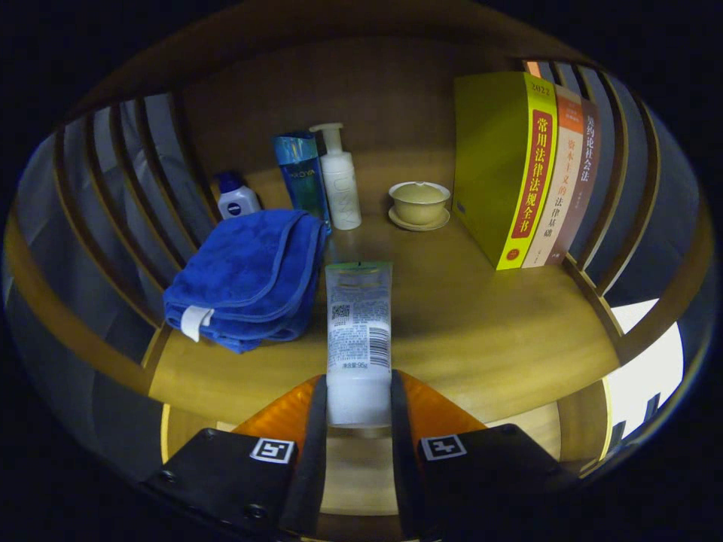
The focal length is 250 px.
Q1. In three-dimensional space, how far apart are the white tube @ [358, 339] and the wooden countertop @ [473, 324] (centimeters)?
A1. 15.3 cm

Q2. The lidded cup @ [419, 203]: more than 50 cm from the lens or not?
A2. no

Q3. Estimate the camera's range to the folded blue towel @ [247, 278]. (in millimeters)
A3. 224 mm

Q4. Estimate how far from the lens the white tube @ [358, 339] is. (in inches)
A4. 5.1 in

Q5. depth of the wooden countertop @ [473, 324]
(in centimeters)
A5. 22.7 cm

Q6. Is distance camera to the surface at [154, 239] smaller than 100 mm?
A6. no

